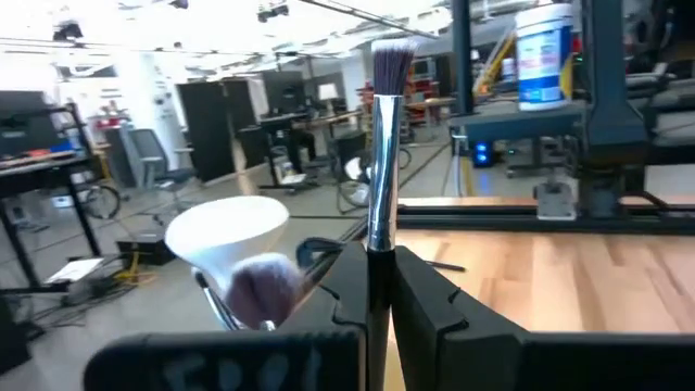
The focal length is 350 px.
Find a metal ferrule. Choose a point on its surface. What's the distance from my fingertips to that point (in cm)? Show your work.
Where the fingertips would meet: at (383, 260), depth ~ 11.0 cm
Metal ferrule: at (387, 102), depth ~ 8.4 cm
Ahead = object depth - fingertip depth = 8.4 - 11.0 = -2.6 cm
Right of the fingertips ~ -0.1 cm
Down from the fingertips ~ -4.2 cm
Distance = sqrt(ahead**2 + right**2 + down**2) = sqrt((-2.6)**2 + (-0.1)**2 + (-4.2)**2) = 4.9 cm
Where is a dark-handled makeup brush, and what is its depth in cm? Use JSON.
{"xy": [392, 50], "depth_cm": 8.1}
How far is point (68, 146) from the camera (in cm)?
260.5
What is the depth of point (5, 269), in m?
2.779
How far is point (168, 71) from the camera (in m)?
4.830
